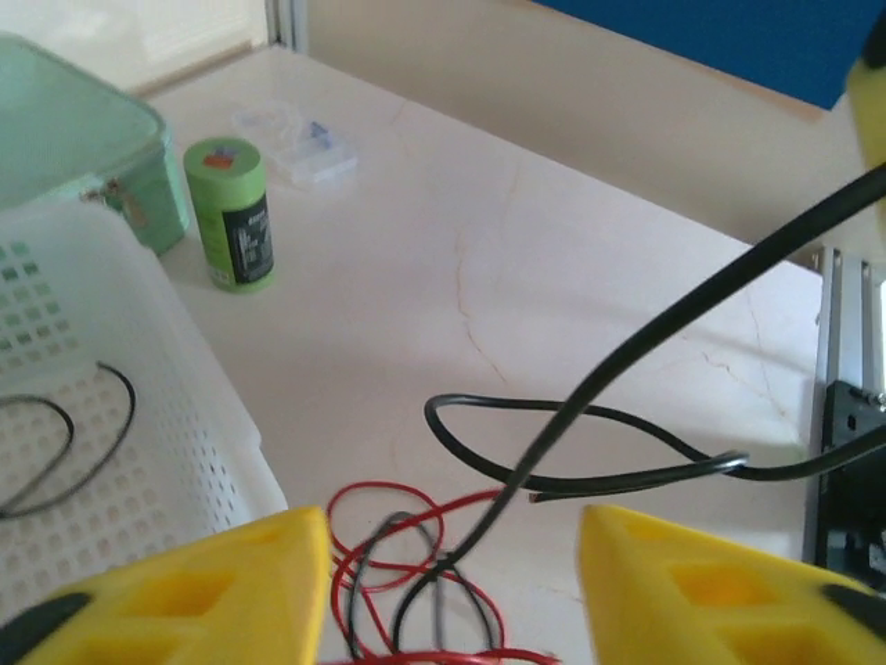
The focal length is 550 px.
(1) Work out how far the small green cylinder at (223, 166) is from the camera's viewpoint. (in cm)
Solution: 35.1 centimeters
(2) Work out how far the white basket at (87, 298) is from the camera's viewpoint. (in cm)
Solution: 32.9 centimeters
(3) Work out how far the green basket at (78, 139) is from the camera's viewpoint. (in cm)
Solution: 37.5 centimeters
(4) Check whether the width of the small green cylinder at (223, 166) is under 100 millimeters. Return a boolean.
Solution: true
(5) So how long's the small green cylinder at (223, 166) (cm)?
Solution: 11.2 centimeters
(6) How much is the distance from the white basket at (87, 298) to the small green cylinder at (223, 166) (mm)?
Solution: 116 millimeters
